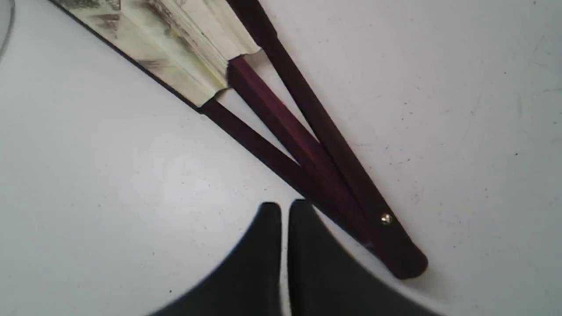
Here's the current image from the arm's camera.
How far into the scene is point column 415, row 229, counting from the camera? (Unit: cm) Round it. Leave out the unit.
19
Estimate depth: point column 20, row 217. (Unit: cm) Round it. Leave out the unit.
21
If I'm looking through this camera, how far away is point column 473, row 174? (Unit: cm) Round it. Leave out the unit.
20
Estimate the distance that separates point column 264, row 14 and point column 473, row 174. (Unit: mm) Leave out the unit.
140
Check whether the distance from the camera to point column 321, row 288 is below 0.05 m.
No.
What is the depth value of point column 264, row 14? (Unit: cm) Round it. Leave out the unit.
23
